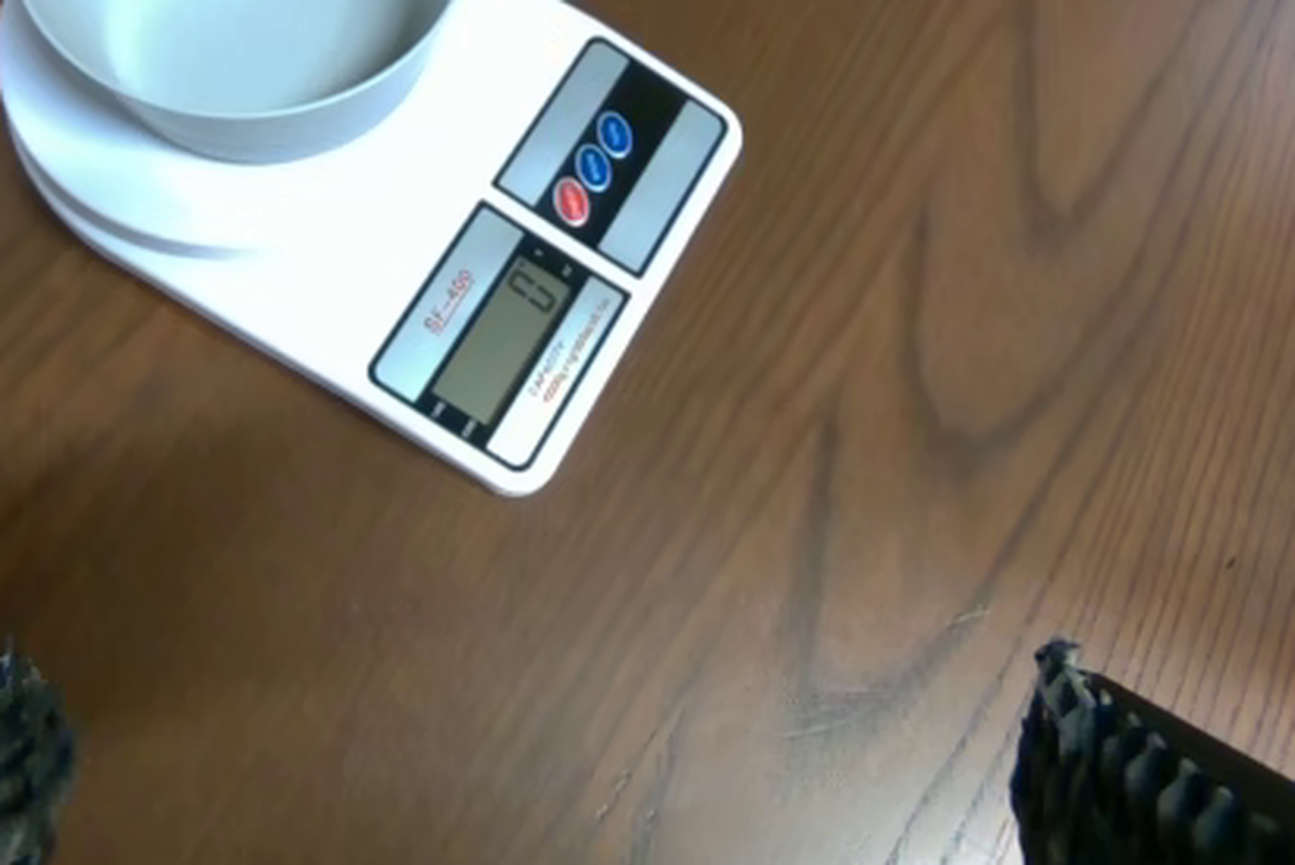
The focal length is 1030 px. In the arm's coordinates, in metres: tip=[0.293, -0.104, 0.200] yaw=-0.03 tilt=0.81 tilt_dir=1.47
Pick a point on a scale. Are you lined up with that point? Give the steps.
Scale: pixel (435, 259)
Spot straight below the gripper: (483, 736)
Offset right in the image ≈ -0.020 m
Offset up in the image ≈ 0.136 m
Image right, in the arm's axes = (cos(yaw), sin(yaw)) = (cos(-0.03), sin(-0.03)) = (1.000, -0.030)
Image up, in the arm's axes = (-sin(yaw), cos(yaw)) = (0.030, 1.000)
Move = offset right × image right + offset up × image up = -0.020 × (1.000, -0.030) + 0.136 × (0.030, 1.000) = (-0.016, 0.137) m
New position = tip + move = (0.293, -0.104) + (-0.016, 0.137) = (0.277, 0.033) m
Distance to move = √((-0.016)² + 0.137²) = 0.138 m
Lined up (within 0.02 m)? 0.138 ≥ 0.02, so no
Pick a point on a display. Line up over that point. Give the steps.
Display: pixel (498, 347)
Spot straight below the gripper: (483, 736)
Offset right in the image ≈ 0.000 m
Offset up in the image ≈ 0.111 m
Image right, in the arm's axes = (cos(yaw), sin(yaw)) = (cos(-0.03), sin(-0.03)) = (1.000, -0.030)
Image up, in the arm's axes = (-sin(yaw), cos(yaw)) = (0.030, 1.000)
Move = offset right × image right + offset up × image up = 0.000 × (1.000, -0.030) + 0.111 × (0.030, 1.000) = (0.003, 0.111) m
New position = tip + move = (0.293, -0.104) + (0.003, 0.111) = (0.296, 0.007) m
Distance to move = √(0.003² + 0.111²) = 0.111 m
Lined up before moving (within 0.02 m)? 0.111 ≥ 0.02, so no
